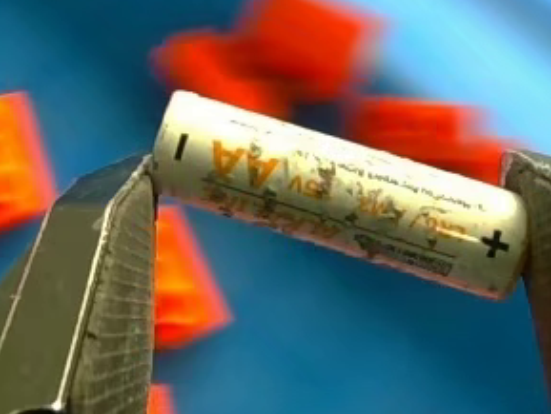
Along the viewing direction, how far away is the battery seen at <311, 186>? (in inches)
3.7 in
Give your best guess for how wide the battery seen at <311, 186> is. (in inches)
0.5 in
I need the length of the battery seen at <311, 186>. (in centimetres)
4.8 cm
